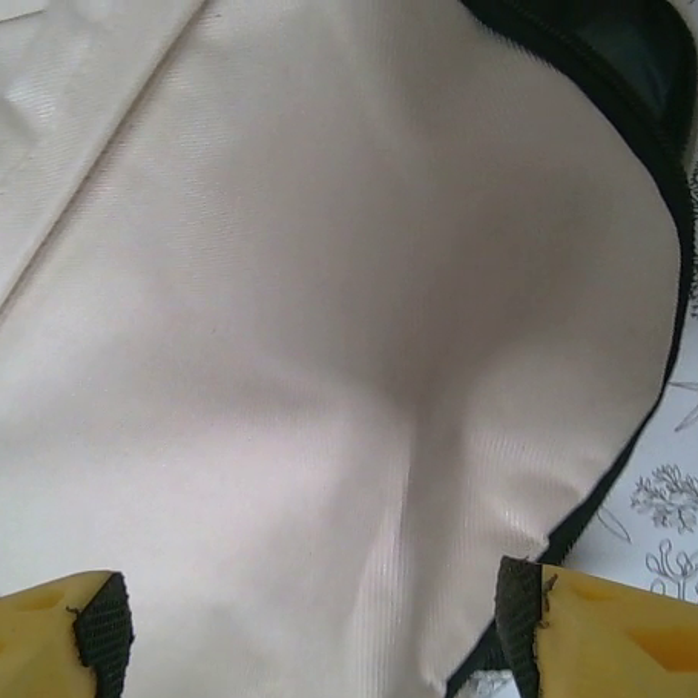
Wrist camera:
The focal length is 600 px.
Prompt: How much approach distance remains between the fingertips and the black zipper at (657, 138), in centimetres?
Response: 7.8cm.

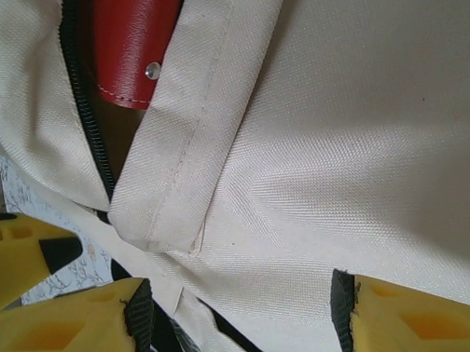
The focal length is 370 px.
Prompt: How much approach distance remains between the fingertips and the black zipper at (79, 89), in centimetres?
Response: 8.2cm.

